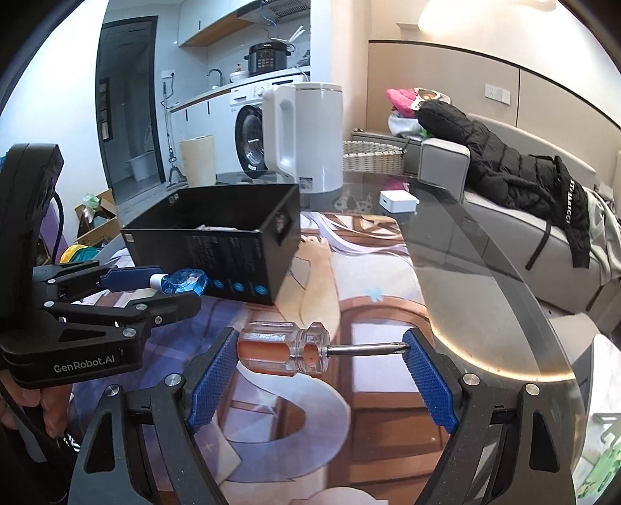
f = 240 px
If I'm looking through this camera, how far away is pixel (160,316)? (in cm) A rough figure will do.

11cm

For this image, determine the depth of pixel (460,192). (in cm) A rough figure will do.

74cm

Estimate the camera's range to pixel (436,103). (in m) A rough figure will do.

0.80m

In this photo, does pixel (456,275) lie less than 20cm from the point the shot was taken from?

No

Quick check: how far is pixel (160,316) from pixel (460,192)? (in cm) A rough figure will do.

93cm

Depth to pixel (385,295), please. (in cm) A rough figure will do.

22cm

